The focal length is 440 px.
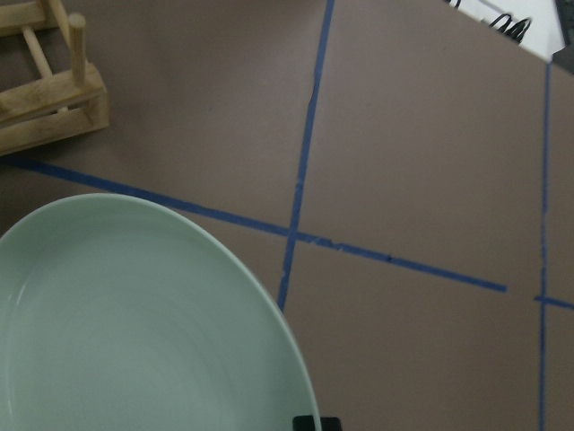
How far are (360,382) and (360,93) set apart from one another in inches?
13.19

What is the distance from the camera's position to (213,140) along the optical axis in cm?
44.7

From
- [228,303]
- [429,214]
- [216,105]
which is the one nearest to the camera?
[228,303]

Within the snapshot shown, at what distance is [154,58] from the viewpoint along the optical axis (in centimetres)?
43.0

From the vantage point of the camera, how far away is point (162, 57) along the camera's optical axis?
1.423 ft

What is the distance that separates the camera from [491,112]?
0.628m

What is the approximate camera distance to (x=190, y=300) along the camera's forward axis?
0.612 feet

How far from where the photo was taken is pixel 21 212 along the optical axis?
0.364 meters

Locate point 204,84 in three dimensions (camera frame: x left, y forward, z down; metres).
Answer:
(0.122, 0.449, -0.134)

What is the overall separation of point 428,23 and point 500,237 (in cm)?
31.0

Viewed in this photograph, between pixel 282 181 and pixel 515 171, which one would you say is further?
pixel 515 171

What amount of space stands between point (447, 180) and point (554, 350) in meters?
0.297

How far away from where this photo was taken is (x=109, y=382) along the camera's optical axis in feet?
0.647

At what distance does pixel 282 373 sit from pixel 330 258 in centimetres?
31.3

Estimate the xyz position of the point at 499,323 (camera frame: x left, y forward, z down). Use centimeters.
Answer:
(-23.4, 58.4, 14.5)

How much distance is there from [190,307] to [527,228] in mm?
568

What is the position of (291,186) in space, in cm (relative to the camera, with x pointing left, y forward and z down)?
(3.6, 47.7, -3.1)

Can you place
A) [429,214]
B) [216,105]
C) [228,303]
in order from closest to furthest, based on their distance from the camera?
1. [228,303]
2. [216,105]
3. [429,214]

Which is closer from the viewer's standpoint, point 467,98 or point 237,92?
point 237,92

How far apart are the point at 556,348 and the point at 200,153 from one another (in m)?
0.557

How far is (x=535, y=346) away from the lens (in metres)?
0.610

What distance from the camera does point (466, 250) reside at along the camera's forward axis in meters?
0.577

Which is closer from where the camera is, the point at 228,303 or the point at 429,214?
the point at 228,303
